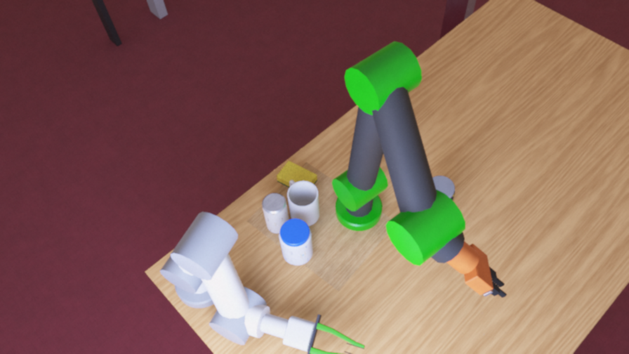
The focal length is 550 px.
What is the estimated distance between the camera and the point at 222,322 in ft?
4.382

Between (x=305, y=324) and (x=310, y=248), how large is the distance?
9.02 inches

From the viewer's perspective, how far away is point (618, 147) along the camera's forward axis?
169.3cm

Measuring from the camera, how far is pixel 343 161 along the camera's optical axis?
1.710 m

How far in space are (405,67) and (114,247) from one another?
66.78 inches

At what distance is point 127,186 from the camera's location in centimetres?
247.9

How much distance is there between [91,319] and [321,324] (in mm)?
1214

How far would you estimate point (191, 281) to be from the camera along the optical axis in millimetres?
1331

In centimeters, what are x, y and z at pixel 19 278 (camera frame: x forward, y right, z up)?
(225.2, -120.7, -41.5)

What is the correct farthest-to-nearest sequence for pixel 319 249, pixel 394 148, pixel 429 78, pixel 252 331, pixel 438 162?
pixel 429 78 → pixel 438 162 → pixel 319 249 → pixel 252 331 → pixel 394 148

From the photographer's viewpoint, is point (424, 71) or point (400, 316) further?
point (424, 71)

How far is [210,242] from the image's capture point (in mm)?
1178

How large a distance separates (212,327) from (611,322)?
4.989ft

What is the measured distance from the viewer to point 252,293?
1377mm

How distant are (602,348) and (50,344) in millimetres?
2049

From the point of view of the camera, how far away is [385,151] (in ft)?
3.498

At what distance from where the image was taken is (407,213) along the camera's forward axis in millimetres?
1038

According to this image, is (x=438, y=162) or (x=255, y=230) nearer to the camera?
(x=255, y=230)

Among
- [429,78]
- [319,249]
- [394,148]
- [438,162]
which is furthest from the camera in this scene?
[429,78]

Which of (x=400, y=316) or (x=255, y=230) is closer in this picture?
(x=400, y=316)

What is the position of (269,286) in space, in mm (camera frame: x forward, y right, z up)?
(1492, -123, -298)

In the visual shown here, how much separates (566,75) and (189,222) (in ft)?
5.146

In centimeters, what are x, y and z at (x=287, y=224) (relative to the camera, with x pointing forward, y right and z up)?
(145.4, -7.1, -12.5)
